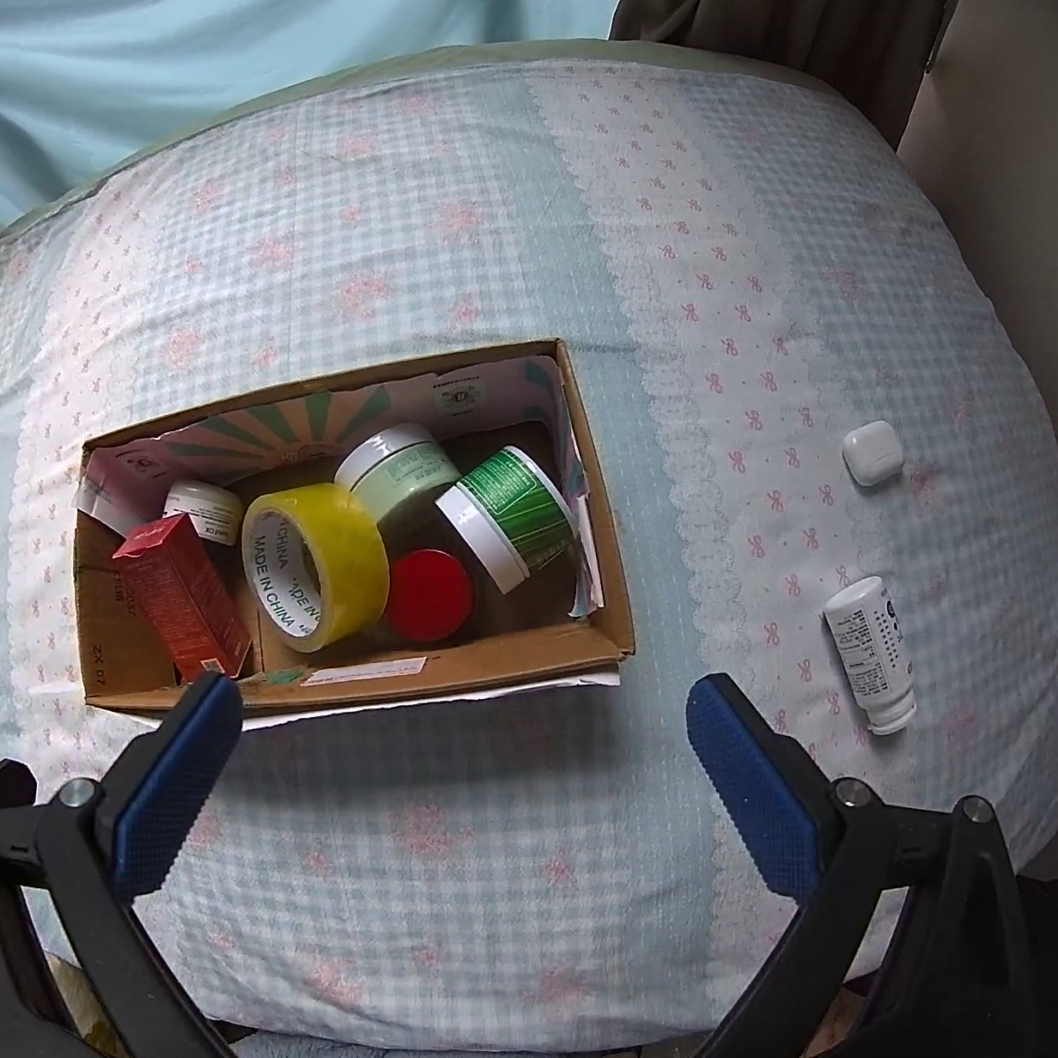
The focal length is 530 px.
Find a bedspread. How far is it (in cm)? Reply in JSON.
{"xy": [533, 870], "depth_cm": 29.0}
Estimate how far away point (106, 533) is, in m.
0.298
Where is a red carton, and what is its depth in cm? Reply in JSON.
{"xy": [170, 575], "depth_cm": 27.3}
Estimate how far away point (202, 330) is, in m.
0.403
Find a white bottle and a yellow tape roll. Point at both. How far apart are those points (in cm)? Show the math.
White bottle: at (862, 617), depth ~ 26.4 cm
Yellow tape roll: at (323, 606), depth ~ 27.2 cm
Offset in the image plane ~ 33.3 cm
Depth offset = 27.2 - 26.4 = 0.8 cm
Distance = sqrt(offset in the image plane**2 + depth offset**2) = sqrt(33.3**2 + 0.8**2) = 33.3 cm
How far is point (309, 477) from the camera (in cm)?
35.8
